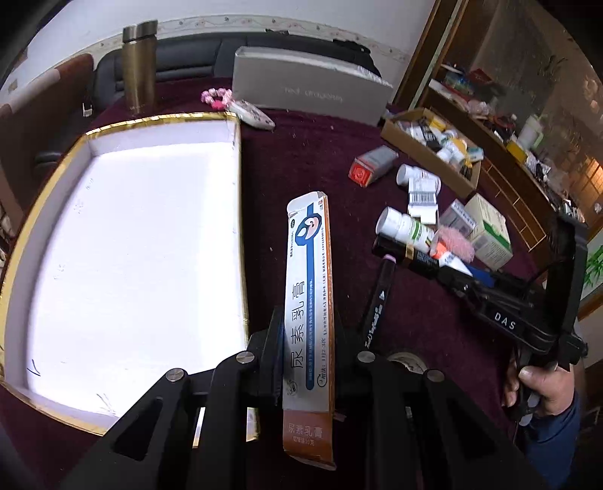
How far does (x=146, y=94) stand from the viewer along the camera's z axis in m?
0.266

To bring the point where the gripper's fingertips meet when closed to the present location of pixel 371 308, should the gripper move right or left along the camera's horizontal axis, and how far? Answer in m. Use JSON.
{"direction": "right", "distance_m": 0.052}

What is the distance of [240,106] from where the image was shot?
28.2cm

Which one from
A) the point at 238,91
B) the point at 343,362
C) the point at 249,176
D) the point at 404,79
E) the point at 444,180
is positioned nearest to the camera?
the point at 343,362

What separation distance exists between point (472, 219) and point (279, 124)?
1.023 ft

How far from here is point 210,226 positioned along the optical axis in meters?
0.187

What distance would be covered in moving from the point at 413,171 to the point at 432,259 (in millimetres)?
136

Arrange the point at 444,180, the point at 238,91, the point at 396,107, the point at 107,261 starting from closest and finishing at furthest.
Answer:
1. the point at 107,261
2. the point at 238,91
3. the point at 444,180
4. the point at 396,107

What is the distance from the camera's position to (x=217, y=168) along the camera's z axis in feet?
0.750

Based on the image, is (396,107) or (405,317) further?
(396,107)

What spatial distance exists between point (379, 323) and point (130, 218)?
0.233m

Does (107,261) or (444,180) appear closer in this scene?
(107,261)

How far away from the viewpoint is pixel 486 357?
0.577ft

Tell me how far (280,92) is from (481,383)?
1.611 feet

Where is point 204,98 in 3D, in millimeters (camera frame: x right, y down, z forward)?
(-178, -282, 320)

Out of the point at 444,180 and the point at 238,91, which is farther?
the point at 444,180

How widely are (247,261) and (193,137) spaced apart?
7.42 inches

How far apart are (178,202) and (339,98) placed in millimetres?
330

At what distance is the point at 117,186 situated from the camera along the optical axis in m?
0.185

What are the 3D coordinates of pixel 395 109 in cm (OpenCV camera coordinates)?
(26.2, -41.2, 52.1)

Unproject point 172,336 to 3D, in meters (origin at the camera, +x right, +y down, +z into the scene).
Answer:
(-0.089, 0.055, 0.132)

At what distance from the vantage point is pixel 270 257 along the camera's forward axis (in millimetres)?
187

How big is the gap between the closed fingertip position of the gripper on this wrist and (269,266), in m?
0.064

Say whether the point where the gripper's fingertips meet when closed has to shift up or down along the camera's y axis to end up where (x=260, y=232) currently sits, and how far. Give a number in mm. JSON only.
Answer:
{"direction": "up", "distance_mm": 54}

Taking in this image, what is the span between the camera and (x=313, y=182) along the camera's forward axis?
0.253 meters

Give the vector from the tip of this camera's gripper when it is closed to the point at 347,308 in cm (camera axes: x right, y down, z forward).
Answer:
(3.6, 0.8, 4.7)

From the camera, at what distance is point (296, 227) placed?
0.427ft
